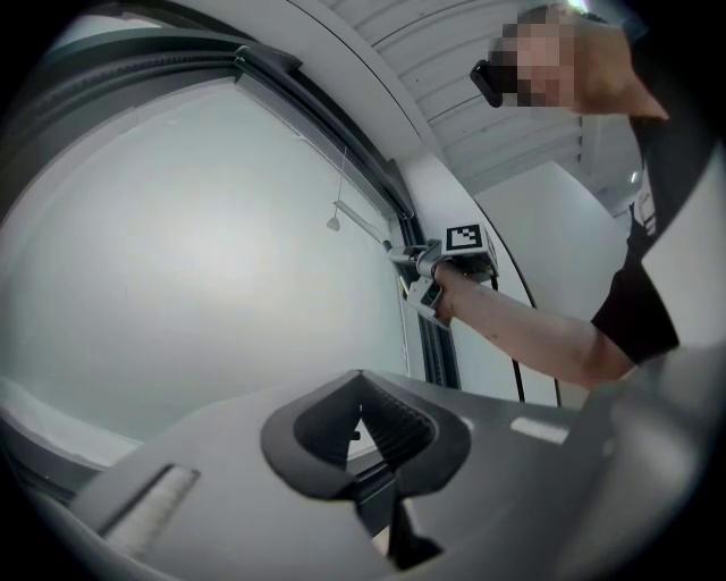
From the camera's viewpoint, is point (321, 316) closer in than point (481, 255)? Nope.
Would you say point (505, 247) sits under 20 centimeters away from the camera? Nope.
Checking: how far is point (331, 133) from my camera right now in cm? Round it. 38
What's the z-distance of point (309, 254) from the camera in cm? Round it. 29
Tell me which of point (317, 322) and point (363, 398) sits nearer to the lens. point (363, 398)
